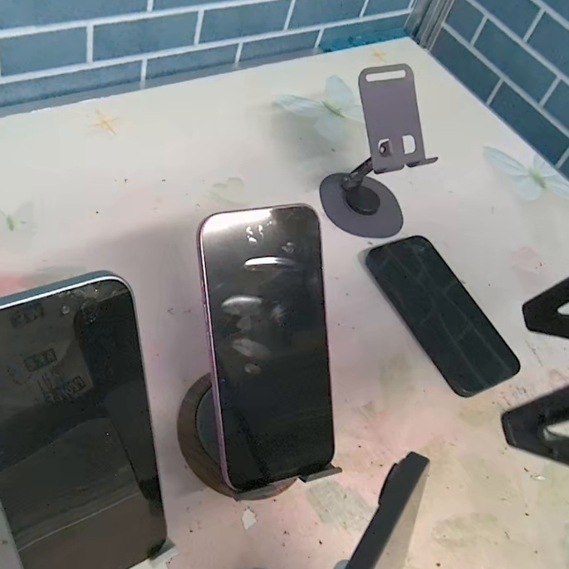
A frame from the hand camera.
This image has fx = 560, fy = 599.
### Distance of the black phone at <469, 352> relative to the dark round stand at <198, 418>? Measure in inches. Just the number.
9.4

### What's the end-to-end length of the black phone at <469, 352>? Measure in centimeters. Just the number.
14.4

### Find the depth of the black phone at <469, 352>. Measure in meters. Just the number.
0.458

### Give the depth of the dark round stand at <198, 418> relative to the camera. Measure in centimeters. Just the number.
37.3

